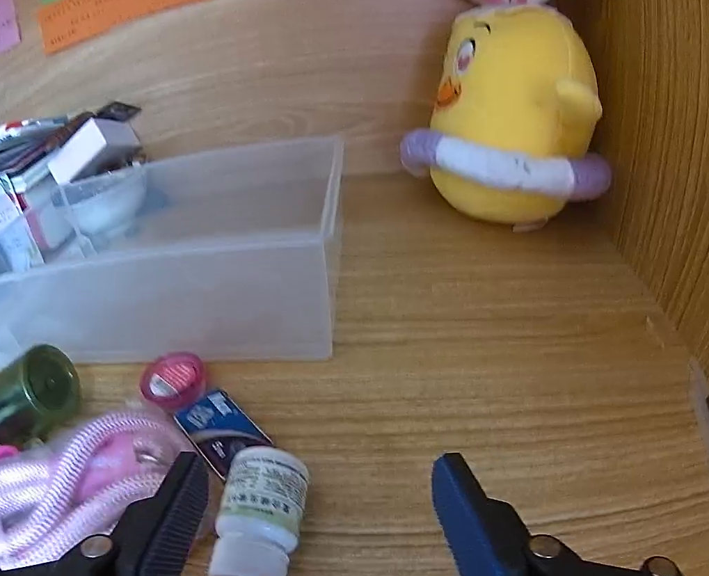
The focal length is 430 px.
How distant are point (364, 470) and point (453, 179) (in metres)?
0.205

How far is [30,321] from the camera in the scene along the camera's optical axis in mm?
205

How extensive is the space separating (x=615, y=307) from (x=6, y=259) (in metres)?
0.429

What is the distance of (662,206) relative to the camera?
0.231 meters

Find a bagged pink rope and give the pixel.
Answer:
[48, 492]

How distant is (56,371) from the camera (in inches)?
6.87

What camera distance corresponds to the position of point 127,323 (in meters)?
0.206

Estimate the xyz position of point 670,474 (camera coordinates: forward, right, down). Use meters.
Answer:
(0.142, 0.146, 0.076)

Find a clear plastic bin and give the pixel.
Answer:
(159, 305)

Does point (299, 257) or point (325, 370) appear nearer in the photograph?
point (299, 257)

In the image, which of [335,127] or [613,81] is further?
[335,127]

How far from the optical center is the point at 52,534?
0.344ft

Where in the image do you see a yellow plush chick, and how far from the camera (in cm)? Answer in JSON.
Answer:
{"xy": [514, 124], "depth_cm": 25.0}

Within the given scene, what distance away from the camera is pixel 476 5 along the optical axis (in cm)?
33.0

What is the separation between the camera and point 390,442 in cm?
17.4

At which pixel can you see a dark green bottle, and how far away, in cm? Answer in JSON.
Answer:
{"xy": [30, 392], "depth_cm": 15.3}

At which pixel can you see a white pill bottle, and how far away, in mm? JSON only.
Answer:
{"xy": [260, 520], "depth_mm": 121}

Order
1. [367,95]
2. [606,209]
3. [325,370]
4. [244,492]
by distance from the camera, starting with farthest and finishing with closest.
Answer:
1. [367,95]
2. [606,209]
3. [325,370]
4. [244,492]

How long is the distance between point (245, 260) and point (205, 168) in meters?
0.169

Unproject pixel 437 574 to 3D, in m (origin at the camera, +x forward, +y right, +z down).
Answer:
(0.124, 0.032, 0.098)

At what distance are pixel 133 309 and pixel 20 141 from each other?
0.283 m

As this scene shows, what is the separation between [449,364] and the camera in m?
0.210
